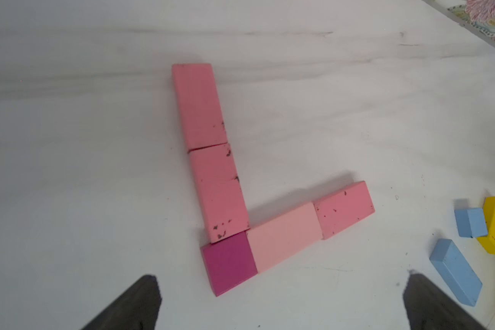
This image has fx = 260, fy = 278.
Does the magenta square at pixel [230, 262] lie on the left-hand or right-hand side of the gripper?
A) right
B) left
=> B
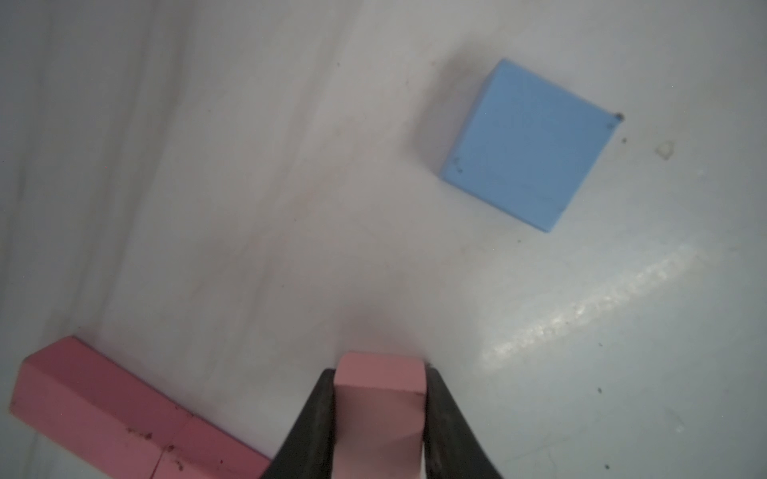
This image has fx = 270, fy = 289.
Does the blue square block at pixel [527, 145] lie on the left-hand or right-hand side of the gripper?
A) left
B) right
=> B
